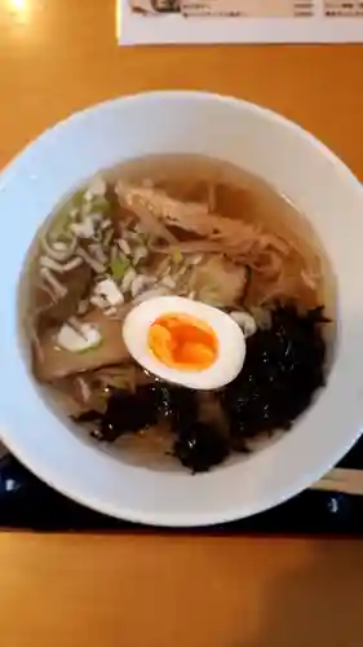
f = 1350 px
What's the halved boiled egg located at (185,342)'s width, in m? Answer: 0.04
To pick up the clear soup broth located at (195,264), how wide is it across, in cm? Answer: 15
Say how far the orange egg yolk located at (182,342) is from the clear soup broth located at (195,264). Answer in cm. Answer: 4
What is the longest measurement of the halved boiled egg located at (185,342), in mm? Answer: 57
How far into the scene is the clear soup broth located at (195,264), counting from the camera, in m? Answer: 0.64
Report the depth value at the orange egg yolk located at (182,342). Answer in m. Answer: 0.62
